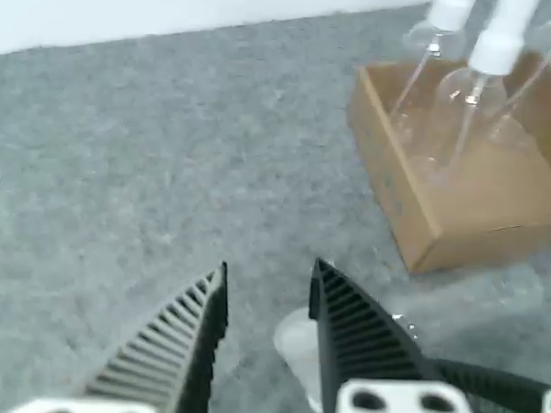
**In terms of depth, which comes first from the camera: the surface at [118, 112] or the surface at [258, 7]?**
The surface at [118, 112].

